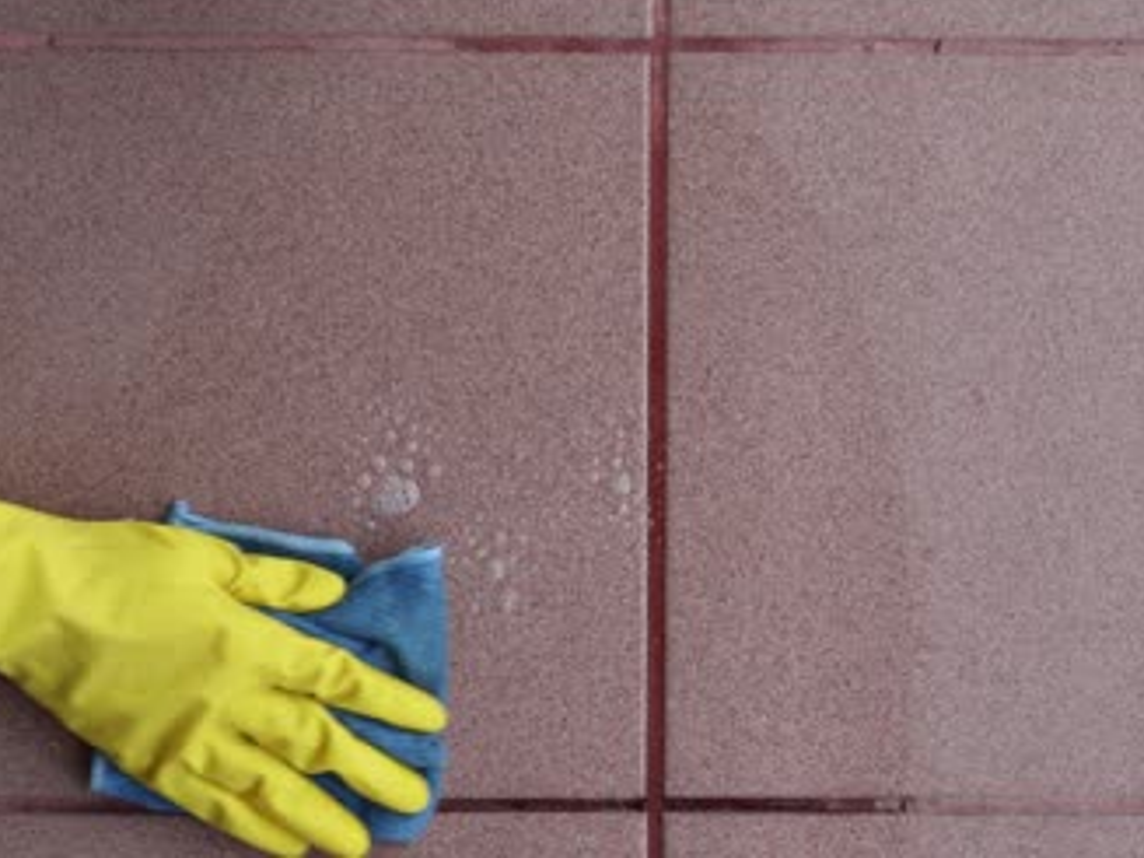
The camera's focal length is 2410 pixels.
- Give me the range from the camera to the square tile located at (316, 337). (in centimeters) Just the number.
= 98.2
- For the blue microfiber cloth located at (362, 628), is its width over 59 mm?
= yep
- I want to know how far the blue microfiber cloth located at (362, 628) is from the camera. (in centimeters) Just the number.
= 96.7
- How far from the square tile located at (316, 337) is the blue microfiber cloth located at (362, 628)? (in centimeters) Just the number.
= 11.9
